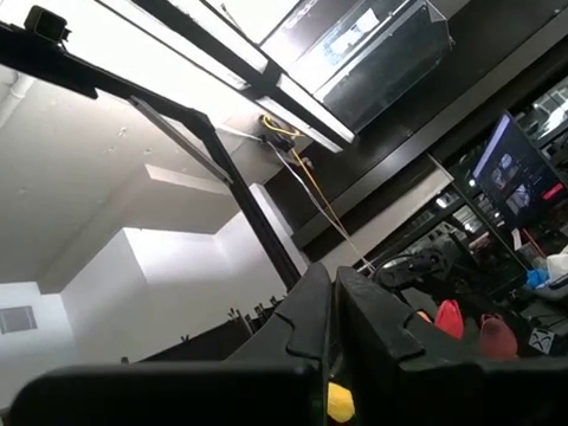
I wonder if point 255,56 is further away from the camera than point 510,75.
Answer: no
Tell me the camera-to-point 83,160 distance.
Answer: about 2.80 meters
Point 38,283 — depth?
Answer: about 3.68 meters
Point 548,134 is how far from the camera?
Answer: about 3.15 meters
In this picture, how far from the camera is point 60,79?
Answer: about 0.72 meters
